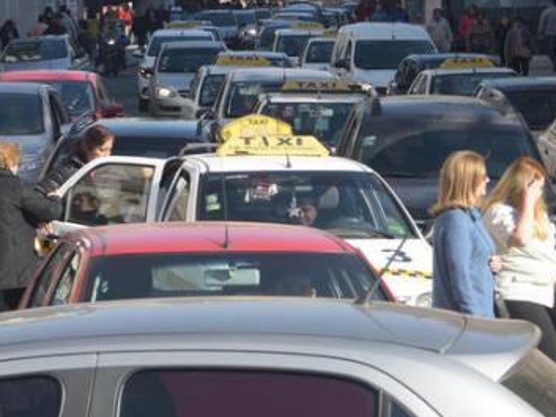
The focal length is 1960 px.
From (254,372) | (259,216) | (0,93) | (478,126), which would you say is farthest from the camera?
(0,93)

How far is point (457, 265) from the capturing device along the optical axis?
971 centimetres

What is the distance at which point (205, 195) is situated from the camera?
12170 millimetres

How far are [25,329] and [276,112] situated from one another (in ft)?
49.9

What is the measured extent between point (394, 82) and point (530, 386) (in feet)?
81.8

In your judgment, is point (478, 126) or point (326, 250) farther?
point (478, 126)

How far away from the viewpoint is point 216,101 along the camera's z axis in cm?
2660

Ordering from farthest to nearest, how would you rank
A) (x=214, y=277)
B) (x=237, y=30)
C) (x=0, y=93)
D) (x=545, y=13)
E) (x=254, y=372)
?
1. (x=237, y=30)
2. (x=545, y=13)
3. (x=0, y=93)
4. (x=214, y=277)
5. (x=254, y=372)

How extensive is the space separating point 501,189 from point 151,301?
4.58 m

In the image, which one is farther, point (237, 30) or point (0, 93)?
point (237, 30)

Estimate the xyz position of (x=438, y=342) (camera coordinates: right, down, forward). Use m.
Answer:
(0.46, 0.38, 5.62)

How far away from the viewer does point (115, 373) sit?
17.5 feet

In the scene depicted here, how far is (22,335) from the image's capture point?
18.3 feet

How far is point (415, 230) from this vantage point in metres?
12.3

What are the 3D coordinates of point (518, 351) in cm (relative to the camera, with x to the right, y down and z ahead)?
(70, 42, 566)

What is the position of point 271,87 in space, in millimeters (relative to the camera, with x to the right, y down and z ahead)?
(-79, -1557, 25313)

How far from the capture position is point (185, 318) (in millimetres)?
5700

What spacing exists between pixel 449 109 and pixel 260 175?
531cm

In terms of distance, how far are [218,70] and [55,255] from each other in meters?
20.1

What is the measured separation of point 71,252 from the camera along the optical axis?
983cm

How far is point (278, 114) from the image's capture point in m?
20.8

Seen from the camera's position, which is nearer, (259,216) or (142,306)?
(142,306)

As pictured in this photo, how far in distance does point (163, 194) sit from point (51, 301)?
3.94m
